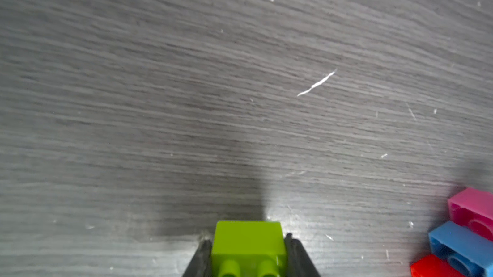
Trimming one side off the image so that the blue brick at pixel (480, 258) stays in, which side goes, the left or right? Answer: Left.
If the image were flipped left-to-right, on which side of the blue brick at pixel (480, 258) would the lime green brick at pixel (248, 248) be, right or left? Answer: Right.
